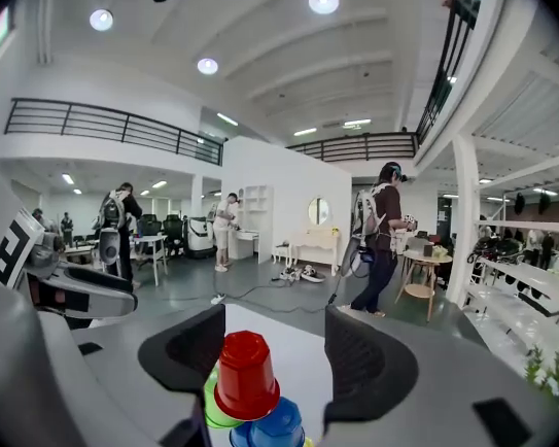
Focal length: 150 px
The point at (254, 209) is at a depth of 4.29 metres.
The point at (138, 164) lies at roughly 2.96 metres from the camera.
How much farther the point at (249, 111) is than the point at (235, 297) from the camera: 4.32 metres.
